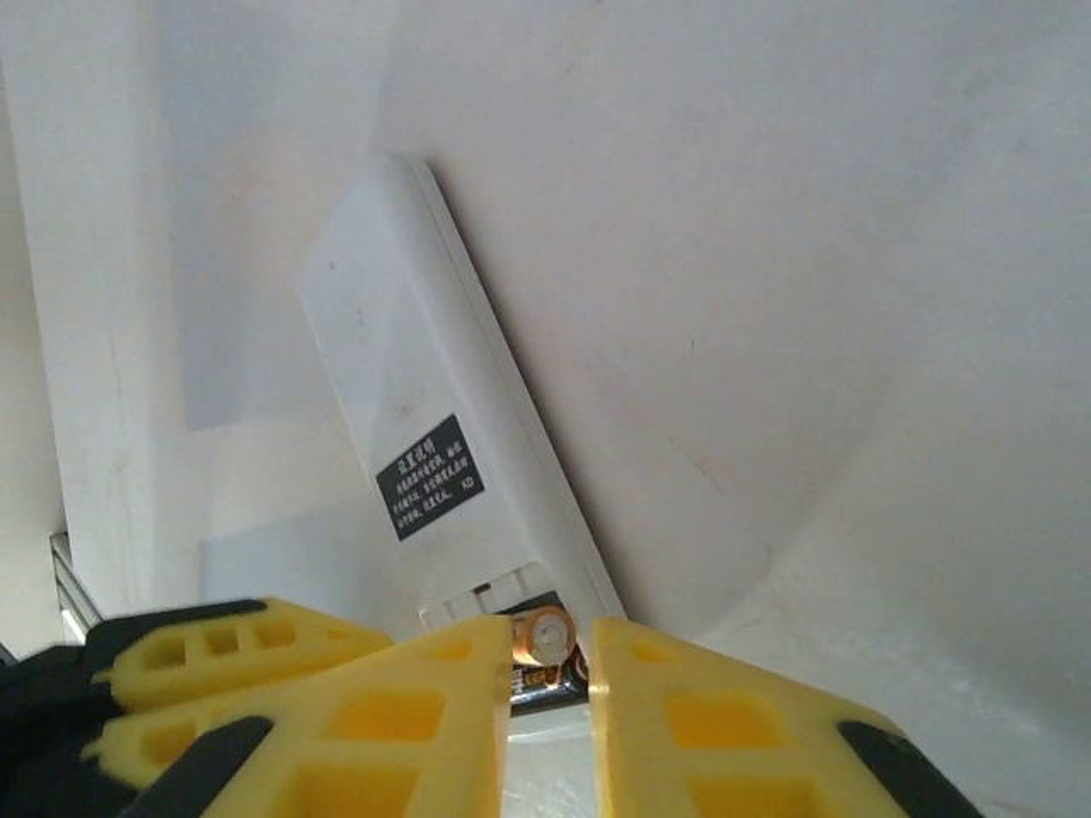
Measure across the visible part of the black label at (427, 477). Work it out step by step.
True span ≈ 1.7 cm
Opposite edges: (409, 447), (447, 510)
Span in the image = √((447 - 409)² + (510 - 447)²) = 74 px
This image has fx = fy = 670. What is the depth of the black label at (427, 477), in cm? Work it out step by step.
Distance = focal length × true span / span in the image = 670 × 1.7 / 74 = 15.4 cm
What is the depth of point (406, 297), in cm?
14.4
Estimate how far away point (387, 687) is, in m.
0.070
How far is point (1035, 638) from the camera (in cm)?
8.8
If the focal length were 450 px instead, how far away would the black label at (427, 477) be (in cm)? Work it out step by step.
Distance = focal length × true span / span in the image = 450 × 1.7 / 74 = 10.3 cm
